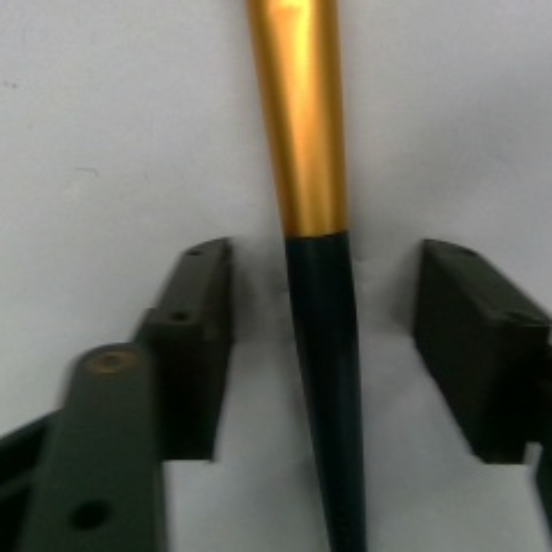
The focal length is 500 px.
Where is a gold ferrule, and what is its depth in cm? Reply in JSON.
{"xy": [290, 24], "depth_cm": 8.8}
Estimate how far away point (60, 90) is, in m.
0.10
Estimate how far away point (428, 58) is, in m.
0.10
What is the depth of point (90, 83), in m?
0.10
